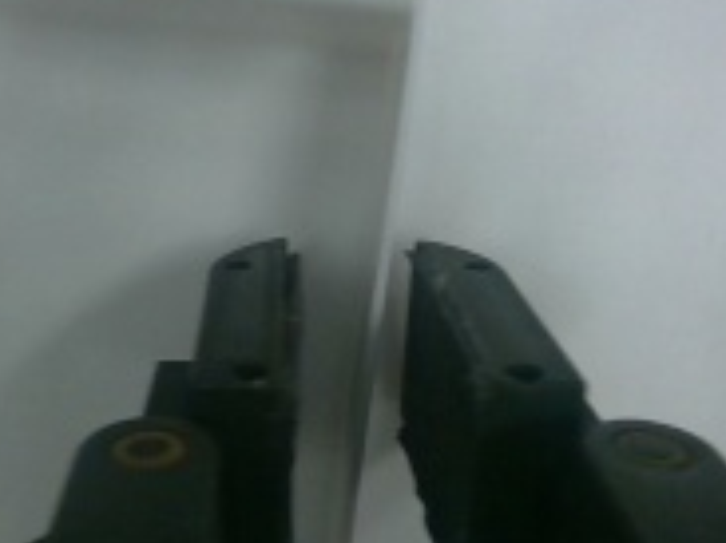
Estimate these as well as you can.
Operator: how far away is the spot at pixel (267, 437) from the camera in this shot
Roughly is fine. Tell me briefly.
Robot: About 7cm.
Operator: how far away is the spot at pixel (525, 422) from the camera in this shot
Roughly is fine. Tell me briefly.
Robot: About 8cm.
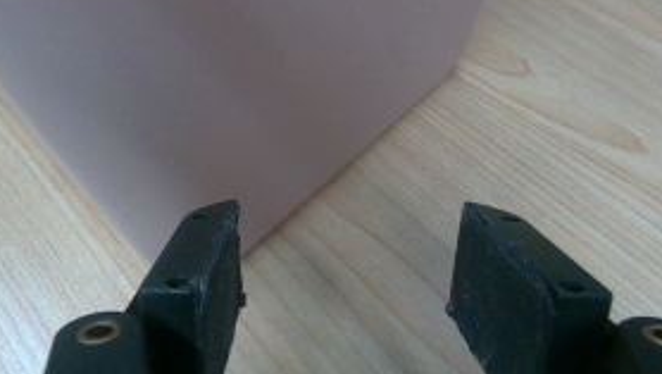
Operator: how far away is the spot at pixel (465, 198) from the camera in this shot
Roughly is fine. Tell me briefly.
Robot: About 19cm.
Operator: how far away is the spot at pixel (482, 289) from the camera in this shot
Roughly is fine. Tell me briefly.
Robot: About 9cm.
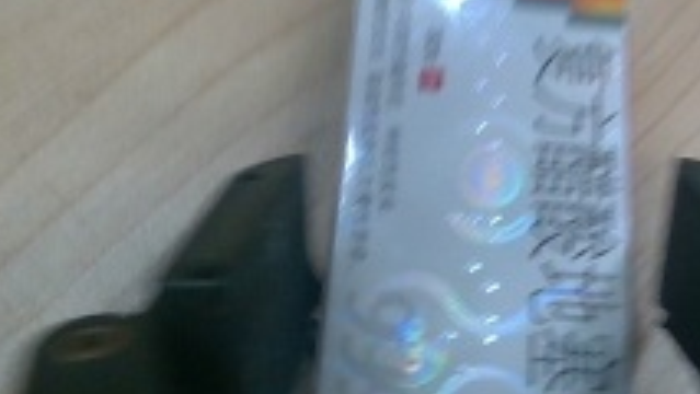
Operator: how far away is the spot at pixel (488, 267) from the camera in this shot
Roughly is fine. Tell me briefly.
Robot: About 9cm.
Operator: how far away is the spot at pixel (225, 297) from the camera in this shot
Roughly is fine. Tell me briefly.
Robot: About 7cm.
